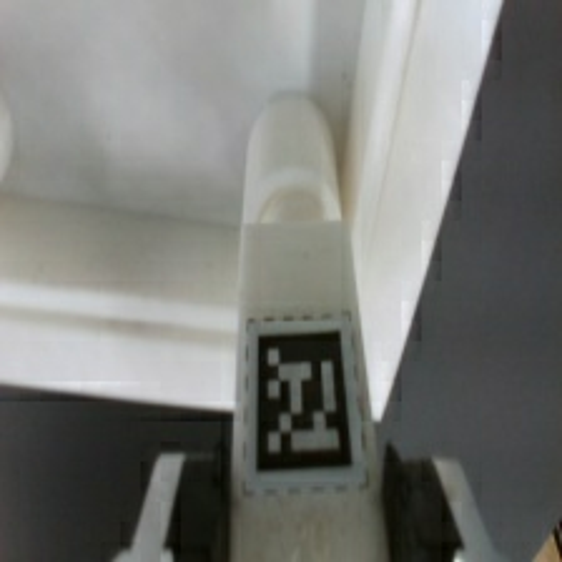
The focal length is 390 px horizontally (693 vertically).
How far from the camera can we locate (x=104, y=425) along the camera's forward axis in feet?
0.683

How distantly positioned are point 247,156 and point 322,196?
0.109ft

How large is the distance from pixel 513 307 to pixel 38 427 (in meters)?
0.236

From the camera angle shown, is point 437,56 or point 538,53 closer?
point 437,56

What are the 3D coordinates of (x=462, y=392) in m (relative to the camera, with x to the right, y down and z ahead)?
(0.091, 0.033, 0.204)

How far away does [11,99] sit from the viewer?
13.5cm

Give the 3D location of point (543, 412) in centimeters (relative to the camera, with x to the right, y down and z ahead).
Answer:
(13.7, 4.1, 21.0)

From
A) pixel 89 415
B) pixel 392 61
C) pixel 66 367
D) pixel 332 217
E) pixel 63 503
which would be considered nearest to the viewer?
pixel 392 61

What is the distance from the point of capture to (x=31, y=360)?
0.480ft

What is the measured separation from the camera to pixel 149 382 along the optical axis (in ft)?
0.498

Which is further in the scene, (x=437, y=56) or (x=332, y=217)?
(x=332, y=217)

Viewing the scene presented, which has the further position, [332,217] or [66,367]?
[66,367]

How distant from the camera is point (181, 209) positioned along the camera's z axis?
154mm

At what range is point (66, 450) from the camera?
216 mm

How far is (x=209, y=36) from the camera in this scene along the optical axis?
0.422ft

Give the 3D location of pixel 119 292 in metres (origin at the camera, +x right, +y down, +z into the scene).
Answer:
(-0.057, 0.003, 0.138)

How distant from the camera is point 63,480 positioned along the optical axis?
0.227m

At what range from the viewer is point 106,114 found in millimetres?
138

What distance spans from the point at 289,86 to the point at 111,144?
6.5cm

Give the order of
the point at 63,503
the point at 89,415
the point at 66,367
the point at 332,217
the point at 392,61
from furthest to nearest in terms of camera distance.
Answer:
the point at 63,503 > the point at 89,415 > the point at 66,367 > the point at 332,217 > the point at 392,61

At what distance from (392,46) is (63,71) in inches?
4.15

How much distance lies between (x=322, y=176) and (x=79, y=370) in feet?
0.324

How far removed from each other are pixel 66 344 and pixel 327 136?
0.336 feet
